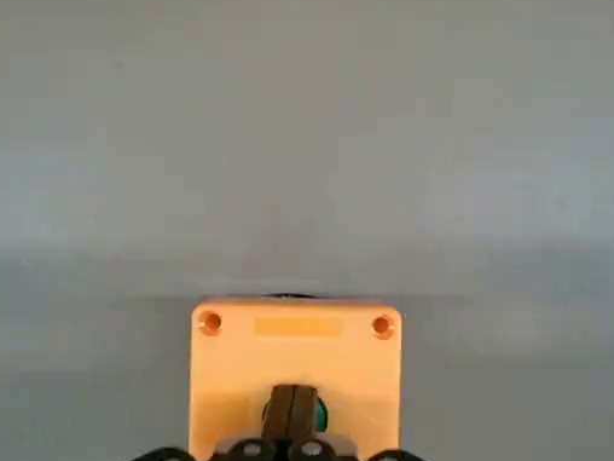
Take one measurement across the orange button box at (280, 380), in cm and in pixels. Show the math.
Actual span: about 7.4 cm
Edges: (190, 380), (400, 380)
Span in pixels = 400 - 190 = 210 px
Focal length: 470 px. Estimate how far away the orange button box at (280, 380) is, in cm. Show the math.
Distance = focal length * actual span / span in pixels = 470 * 7.4 / 210 = 16.6 cm
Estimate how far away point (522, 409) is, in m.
0.237
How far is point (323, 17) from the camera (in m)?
0.225
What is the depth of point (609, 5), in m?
0.233
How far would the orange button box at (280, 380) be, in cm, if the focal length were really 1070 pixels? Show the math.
Distance = focal length * actual span / span in pixels = 1070 * 7.4 / 210 = 37.7 cm
